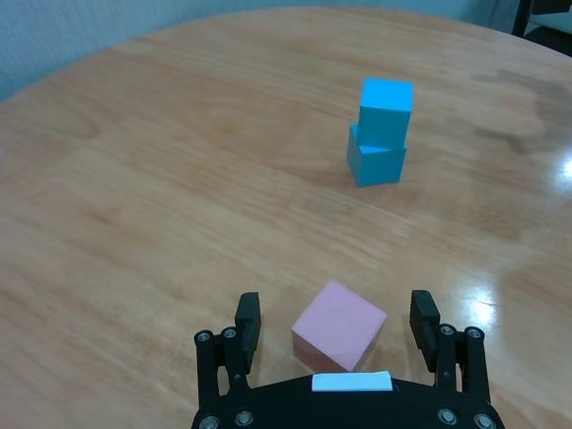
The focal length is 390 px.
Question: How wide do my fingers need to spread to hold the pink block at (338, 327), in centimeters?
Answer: 3.1 cm

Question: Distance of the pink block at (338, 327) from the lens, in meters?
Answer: 0.163 m

